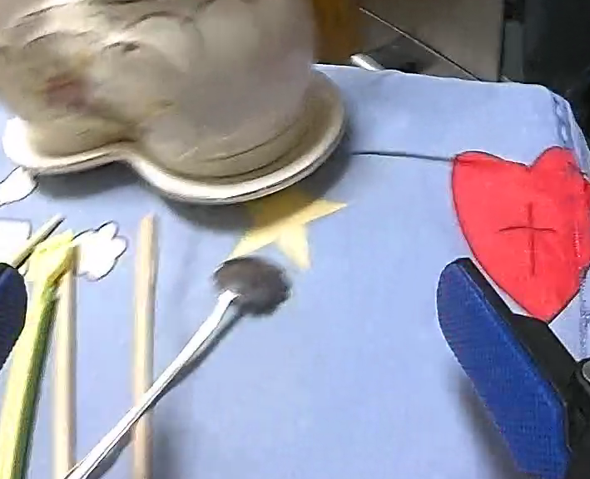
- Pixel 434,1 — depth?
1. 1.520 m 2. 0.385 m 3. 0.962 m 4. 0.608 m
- 2. 0.385 m
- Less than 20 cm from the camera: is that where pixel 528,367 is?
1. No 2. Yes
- 2. Yes
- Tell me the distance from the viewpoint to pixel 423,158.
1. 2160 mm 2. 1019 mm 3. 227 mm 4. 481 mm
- 3. 227 mm
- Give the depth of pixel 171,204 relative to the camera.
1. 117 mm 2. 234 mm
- 2. 234 mm
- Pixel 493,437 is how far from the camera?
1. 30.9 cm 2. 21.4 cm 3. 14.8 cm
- 3. 14.8 cm
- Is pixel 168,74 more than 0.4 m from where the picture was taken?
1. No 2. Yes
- 1. No
